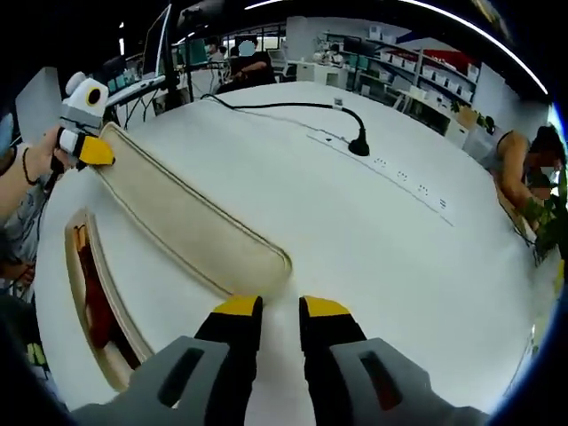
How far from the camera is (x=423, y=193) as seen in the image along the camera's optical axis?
8.89 inches

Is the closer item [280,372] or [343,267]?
[280,372]

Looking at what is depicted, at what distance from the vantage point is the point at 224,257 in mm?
136

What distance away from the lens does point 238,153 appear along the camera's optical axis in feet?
0.848

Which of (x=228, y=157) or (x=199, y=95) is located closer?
(x=228, y=157)

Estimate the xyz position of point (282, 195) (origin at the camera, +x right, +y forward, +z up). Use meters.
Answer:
(0.001, 0.201, 0.018)

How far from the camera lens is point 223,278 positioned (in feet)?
0.422

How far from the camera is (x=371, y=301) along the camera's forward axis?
4.99 inches

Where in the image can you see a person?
(520, 169)

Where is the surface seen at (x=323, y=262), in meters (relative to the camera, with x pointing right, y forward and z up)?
(0.035, 0.151, -0.042)

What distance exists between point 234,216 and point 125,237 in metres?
0.130

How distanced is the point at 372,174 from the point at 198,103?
53.3 cm

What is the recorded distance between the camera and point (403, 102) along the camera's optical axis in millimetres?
2201

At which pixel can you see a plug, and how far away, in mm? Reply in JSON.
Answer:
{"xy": [358, 146], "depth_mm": 267}

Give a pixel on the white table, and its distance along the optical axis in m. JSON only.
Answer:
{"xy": [373, 266], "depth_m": 0.148}

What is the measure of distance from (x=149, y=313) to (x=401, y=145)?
1.593ft

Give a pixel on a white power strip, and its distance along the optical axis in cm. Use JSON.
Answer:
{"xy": [399, 176], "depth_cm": 24.7}

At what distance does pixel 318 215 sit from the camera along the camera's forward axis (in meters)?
0.185

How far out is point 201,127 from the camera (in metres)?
0.329

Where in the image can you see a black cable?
(293, 104)

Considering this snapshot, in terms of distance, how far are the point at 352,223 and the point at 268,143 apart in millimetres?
181

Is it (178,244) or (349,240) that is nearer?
(178,244)
